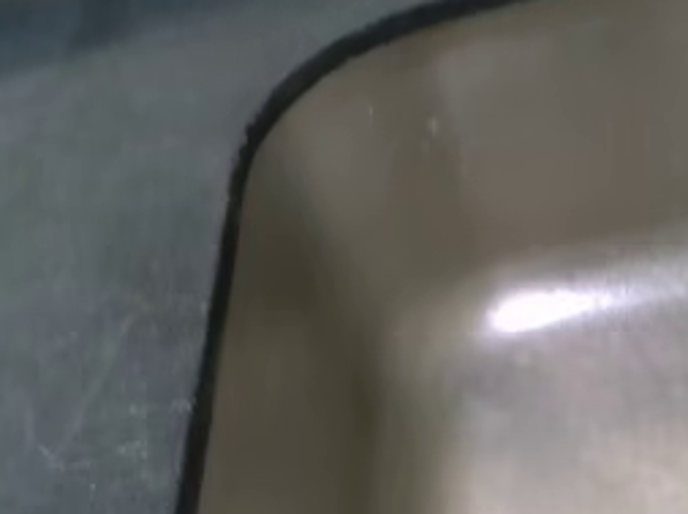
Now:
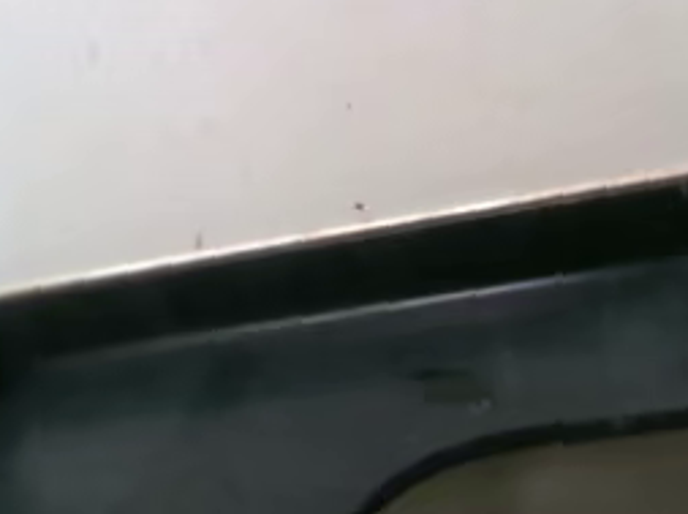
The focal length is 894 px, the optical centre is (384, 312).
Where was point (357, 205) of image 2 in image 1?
out of view
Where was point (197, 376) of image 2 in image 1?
[74, 6]
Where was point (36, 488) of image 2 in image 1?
out of view
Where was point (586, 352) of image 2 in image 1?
out of view
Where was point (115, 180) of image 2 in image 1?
out of view
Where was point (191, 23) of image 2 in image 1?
out of view
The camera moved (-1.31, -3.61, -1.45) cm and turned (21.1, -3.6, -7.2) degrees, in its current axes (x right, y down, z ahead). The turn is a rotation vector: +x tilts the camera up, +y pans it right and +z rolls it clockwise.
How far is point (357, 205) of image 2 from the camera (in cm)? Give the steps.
Match in image 1: out of view, so can't triangulate
Estimated depth ≈ 52.9 cm
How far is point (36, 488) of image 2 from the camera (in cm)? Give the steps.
Match in image 1: out of view, so can't triangulate
Estimated depth ≈ 45.8 cm
